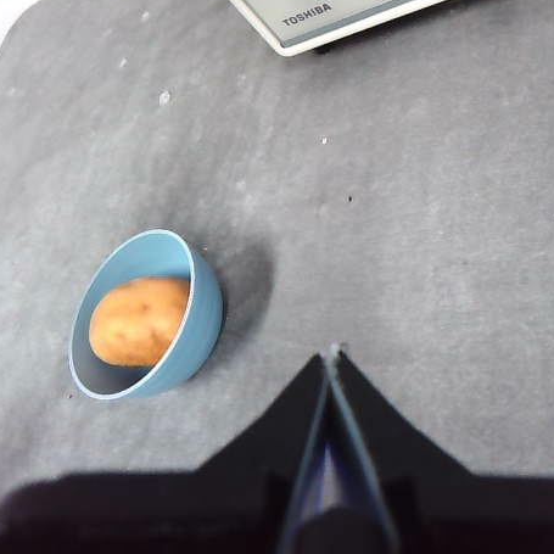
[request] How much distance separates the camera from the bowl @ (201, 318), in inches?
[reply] 13.9 inches from the camera.
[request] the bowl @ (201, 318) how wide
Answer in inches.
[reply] Looks like 4.6 inches.
